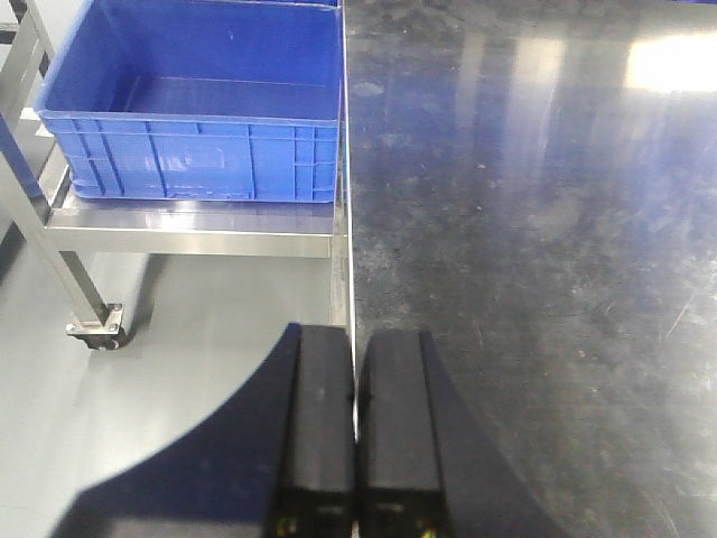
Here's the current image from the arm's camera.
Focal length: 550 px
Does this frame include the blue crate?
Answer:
Yes
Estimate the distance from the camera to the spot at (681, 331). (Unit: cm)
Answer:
28.0
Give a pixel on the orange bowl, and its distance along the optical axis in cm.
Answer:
Not visible
